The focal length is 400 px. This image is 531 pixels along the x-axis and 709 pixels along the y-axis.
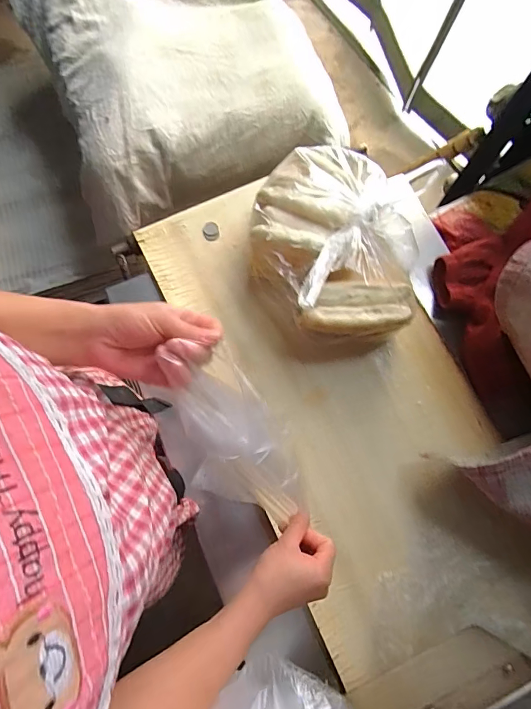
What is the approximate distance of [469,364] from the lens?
0.668 meters

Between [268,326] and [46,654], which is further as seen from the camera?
[268,326]

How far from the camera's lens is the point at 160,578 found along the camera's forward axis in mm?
496

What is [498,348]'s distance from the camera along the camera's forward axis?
0.634 metres

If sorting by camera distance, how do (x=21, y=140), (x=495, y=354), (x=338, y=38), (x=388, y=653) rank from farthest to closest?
1. (x=338, y=38)
2. (x=21, y=140)
3. (x=495, y=354)
4. (x=388, y=653)

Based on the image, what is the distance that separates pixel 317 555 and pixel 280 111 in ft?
2.466

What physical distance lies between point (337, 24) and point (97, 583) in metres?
2.518

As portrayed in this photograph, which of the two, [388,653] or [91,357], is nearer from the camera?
[91,357]

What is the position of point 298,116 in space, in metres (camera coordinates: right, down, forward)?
(0.064, -0.458, 0.779)

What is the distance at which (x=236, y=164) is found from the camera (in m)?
0.779

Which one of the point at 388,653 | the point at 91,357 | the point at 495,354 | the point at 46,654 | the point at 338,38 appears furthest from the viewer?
the point at 338,38

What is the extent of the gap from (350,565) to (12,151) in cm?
119.0

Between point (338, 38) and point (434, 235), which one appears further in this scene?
point (338, 38)

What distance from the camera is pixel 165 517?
315mm

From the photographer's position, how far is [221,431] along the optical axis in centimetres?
37.4

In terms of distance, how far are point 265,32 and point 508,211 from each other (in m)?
0.593

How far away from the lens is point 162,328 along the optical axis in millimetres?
339

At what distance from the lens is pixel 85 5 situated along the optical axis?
0.794 metres

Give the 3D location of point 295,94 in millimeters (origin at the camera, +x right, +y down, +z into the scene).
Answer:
(57, -497, 772)

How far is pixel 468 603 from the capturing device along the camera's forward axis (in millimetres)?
575

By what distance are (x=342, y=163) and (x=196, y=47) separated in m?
0.415

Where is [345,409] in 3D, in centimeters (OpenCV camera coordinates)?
(12.2, 8.4, 61.5)

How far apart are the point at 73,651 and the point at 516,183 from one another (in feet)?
3.277
